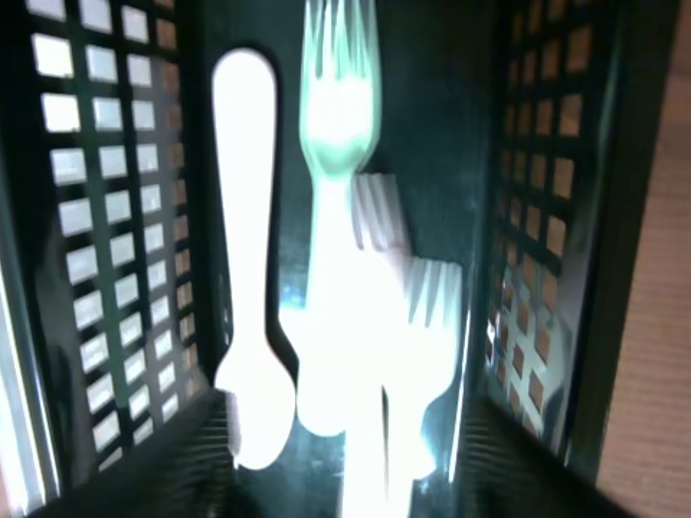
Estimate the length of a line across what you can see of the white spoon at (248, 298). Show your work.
Actual span ≈ 16.1 cm
Edge pixels: (234, 51), (259, 467)
Span in the image = √((259 - 234)² + (467 - 51)²) = 417 px
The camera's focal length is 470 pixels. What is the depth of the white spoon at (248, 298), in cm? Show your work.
Depth = focal length · actual span / span in the image = 470 · 16.1 / 417 = 18.1 cm
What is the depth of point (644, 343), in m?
0.171
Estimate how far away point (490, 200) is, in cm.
15.1
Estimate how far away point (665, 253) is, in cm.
16.2
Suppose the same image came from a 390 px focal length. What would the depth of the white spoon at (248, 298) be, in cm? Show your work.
Depth = focal length · actual span / span in the image = 390 · 16.1 / 417 = 15.1 cm
